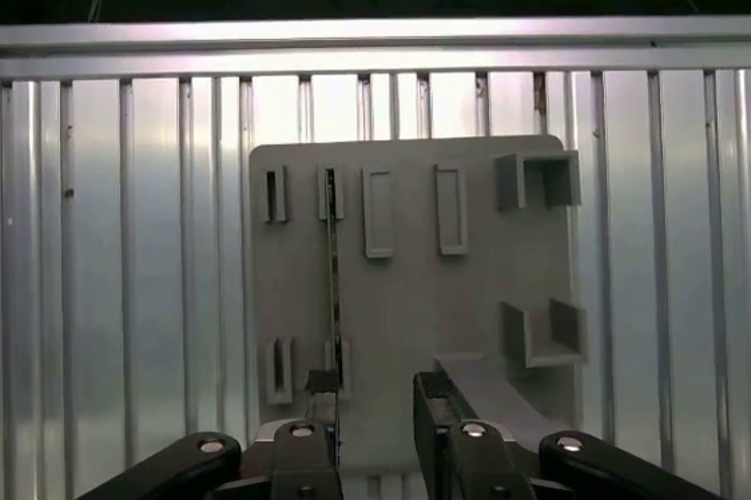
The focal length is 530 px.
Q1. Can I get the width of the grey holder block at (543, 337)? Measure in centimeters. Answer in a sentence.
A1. The estimated width of the grey holder block at (543, 337) is 4.9 cm.

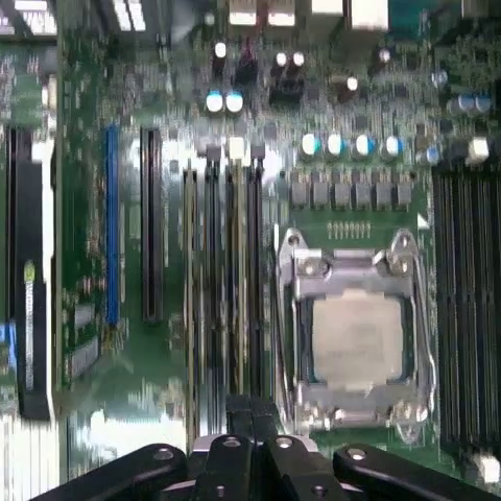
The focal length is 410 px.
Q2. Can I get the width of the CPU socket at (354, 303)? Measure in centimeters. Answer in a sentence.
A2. The estimated width of the CPU socket at (354, 303) is 7.2 cm.

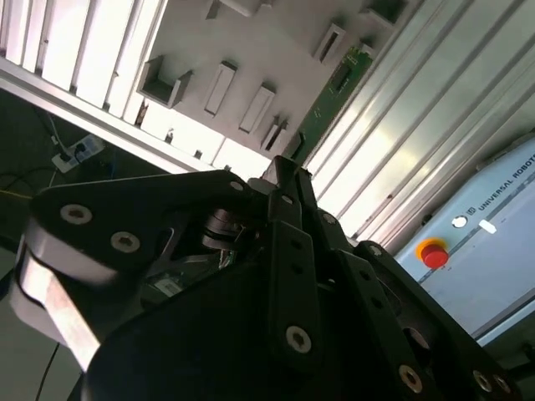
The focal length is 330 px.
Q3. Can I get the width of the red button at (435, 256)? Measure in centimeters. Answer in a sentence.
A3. The estimated width of the red button at (435, 256) is 2.9 cm.

